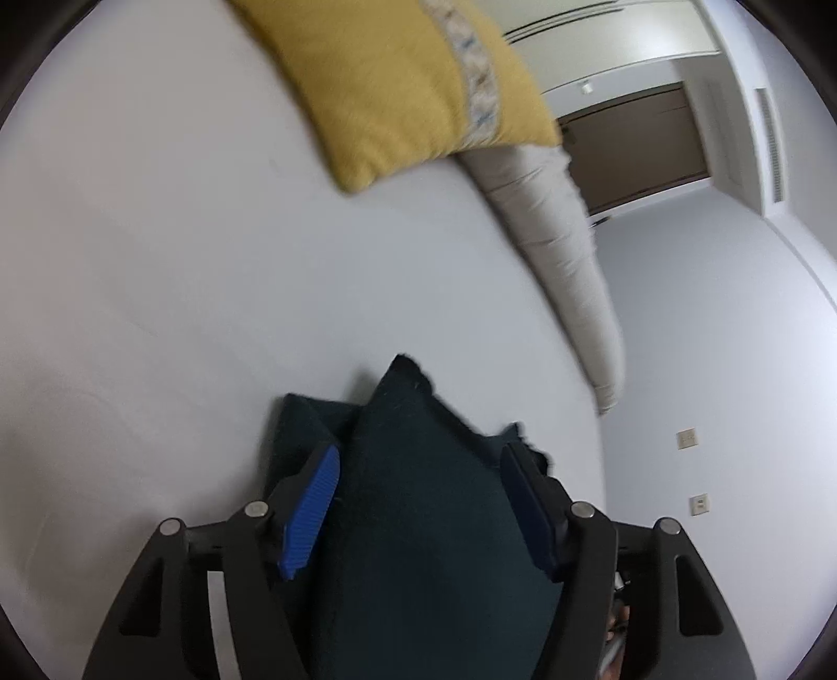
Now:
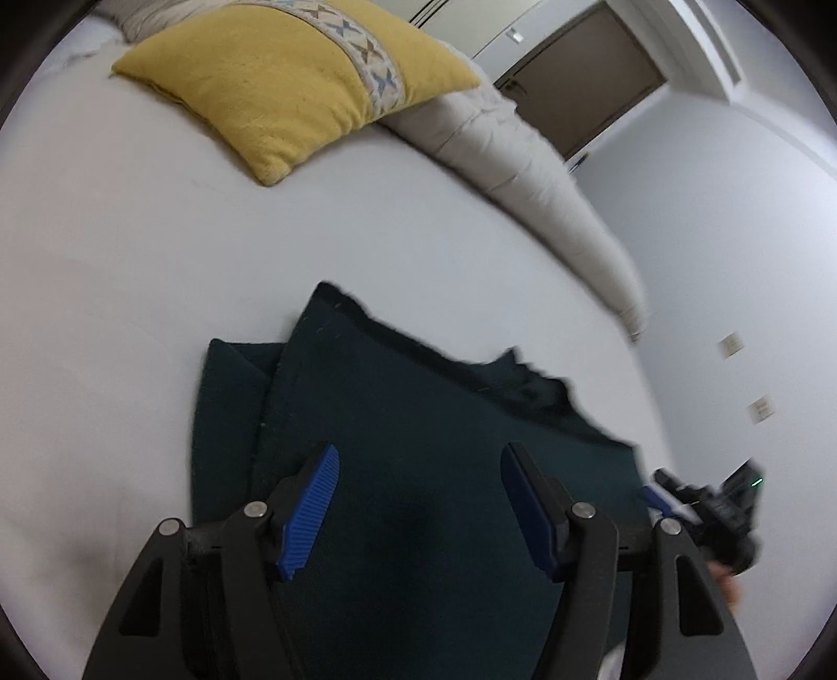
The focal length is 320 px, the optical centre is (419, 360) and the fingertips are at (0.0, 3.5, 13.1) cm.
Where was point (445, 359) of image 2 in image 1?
[471, 432]
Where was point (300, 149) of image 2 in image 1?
[391, 164]
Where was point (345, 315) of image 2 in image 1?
[419, 394]
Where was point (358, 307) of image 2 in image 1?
[429, 386]
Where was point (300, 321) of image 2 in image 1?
[377, 394]
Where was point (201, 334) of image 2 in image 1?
[273, 383]
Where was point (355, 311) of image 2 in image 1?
[427, 390]
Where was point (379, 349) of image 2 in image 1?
[429, 422]
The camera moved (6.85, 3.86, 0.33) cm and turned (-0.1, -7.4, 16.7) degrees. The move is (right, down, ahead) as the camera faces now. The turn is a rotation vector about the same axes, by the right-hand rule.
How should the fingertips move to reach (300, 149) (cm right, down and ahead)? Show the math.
In image 1: (391, 164)
Lens distortion: too large to triangulate
Depth ≈ 22.9 cm
Right of the camera ≈ -10.7 cm
Down from the camera ≈ -19.1 cm
Offset = (right, down, depth) - fingertips = (-10.7, -19.1, 22.9) - (0.0, 3.5, 13.1) = (-10.7, -22.6, 9.8) cm
Between the fingers? no
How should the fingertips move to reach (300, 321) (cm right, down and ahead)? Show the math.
In image 1: (377, 394)
Lens distortion: small
Corrected for the turn = (377, 394) rotated by (0.1, 7.4, -16.7) degrees = (429, 398)
Disparity in x = 429 - 300 = 129 px
Pixels from centre = 429 - 419 = 10 px
Depth = (focal length · move right - pixels from centre · move ahead) / disparity = (320 · 6.85 - 10 · 0.33) / 129 = (2192 - 3.3) / 129 = 2188.7 / 129 = 17.0 cm
Right of the camera ≈ -6.6 cm
Down from the camera ≈ -2.2 cm
Offset = (right, down, depth) - fingertips = (-6.6, -2.2, 17.0) - (0.0, 3.5, 13.1) = (-6.6, -5.7, 3.9) cm
Between the fingers? no
